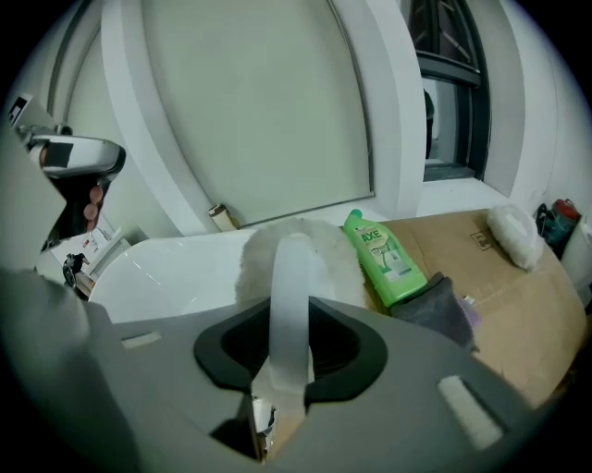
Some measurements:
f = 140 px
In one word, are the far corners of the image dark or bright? Dark
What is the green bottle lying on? A brown cardboard surface
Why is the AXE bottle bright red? The AXE bottle is actually green, not red.
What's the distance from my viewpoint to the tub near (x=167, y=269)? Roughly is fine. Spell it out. sixty-nine centimetres
